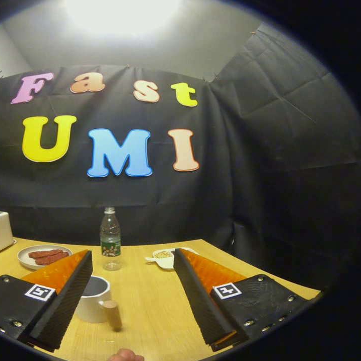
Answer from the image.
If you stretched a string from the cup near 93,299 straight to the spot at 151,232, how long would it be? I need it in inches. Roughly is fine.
The distance is about 27 in.
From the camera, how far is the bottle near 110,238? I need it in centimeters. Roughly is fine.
I'd estimate 41 cm.
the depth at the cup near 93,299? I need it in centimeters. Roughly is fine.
The cup near 93,299 sits about 16 cm away.
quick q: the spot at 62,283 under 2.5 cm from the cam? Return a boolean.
false
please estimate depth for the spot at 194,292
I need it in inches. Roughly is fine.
That's 3 in.
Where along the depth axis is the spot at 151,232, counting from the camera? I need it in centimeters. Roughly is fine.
83 cm, roughly.
